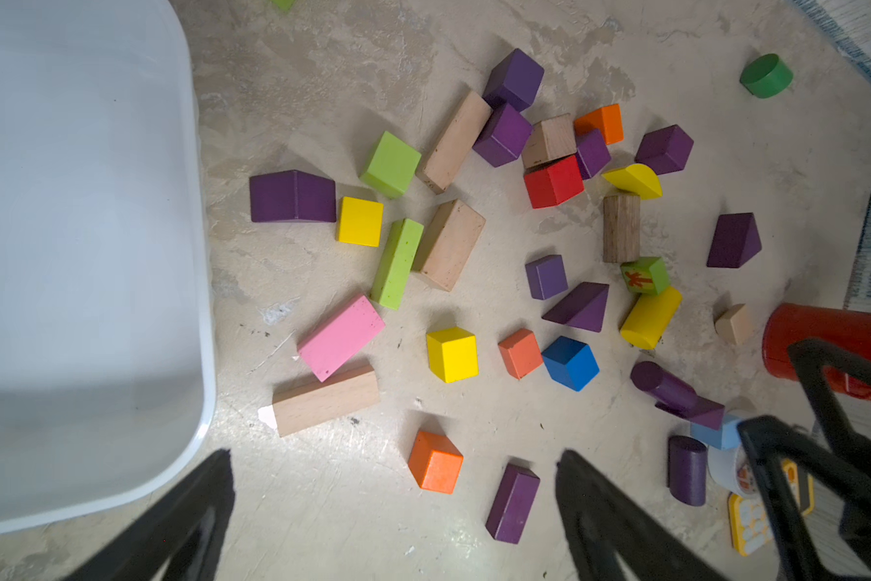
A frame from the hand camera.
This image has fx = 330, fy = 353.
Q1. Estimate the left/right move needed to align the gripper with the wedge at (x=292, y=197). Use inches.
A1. 2.6 inches to the left

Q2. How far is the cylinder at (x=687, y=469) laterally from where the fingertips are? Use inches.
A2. 12.1 inches to the right

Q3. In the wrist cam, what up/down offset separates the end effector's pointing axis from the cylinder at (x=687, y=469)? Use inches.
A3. 9.3 inches down

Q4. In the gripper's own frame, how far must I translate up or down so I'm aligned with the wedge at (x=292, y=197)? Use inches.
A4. 1.5 inches up

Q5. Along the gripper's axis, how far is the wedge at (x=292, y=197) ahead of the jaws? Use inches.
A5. 5.6 inches

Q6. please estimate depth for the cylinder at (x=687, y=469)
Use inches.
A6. 13.6 inches

